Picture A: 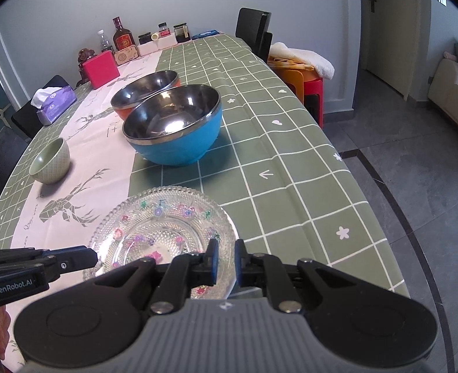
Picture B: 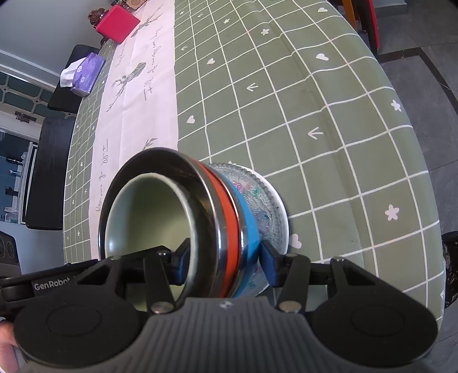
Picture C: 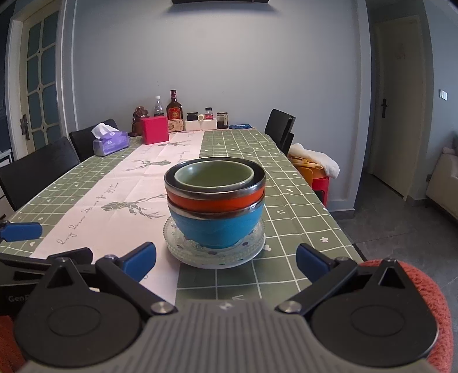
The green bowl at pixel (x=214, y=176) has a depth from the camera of 31 cm.
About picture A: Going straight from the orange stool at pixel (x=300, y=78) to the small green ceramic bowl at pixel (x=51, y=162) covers 95 cm.
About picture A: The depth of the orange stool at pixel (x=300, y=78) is 85 cm.
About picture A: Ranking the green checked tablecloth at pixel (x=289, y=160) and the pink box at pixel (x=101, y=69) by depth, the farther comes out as the pink box.
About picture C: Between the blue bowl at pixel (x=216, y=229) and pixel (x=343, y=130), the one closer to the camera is the blue bowl at pixel (x=216, y=229).
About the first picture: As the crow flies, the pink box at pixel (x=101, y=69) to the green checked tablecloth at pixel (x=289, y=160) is 79 cm.
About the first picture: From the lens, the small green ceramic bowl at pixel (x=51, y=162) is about 28 cm away.
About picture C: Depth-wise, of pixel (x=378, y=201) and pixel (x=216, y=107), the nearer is pixel (x=216, y=107).
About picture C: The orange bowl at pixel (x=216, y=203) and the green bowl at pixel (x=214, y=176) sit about 9 cm from each other.
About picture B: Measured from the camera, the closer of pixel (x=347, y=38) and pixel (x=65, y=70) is pixel (x=347, y=38).
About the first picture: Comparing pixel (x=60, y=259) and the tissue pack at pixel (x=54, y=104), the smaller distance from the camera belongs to pixel (x=60, y=259).
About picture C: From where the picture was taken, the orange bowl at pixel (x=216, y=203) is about 23 cm away.
